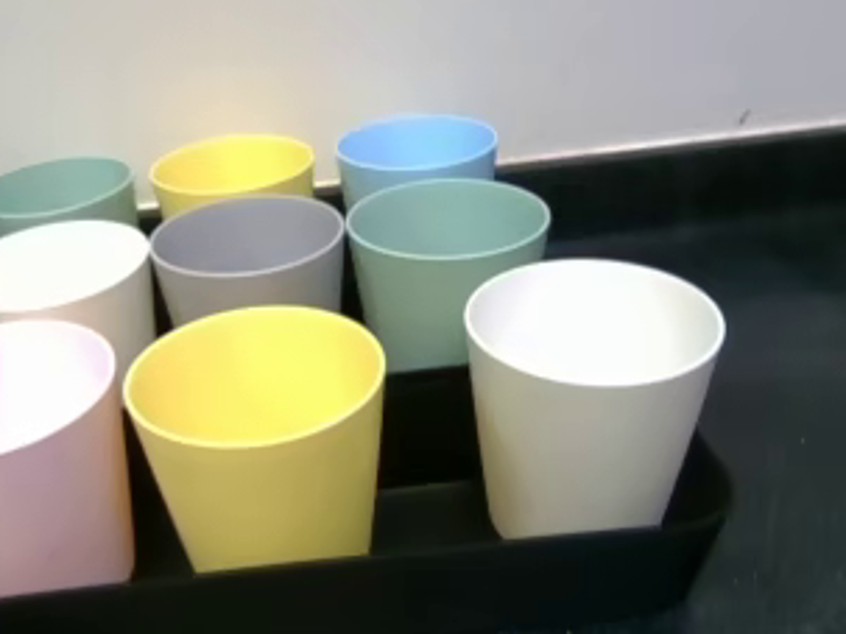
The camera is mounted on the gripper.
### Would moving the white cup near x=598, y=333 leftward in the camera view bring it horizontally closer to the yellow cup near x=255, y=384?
yes

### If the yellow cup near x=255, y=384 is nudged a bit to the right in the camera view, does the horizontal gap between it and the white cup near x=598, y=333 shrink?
yes

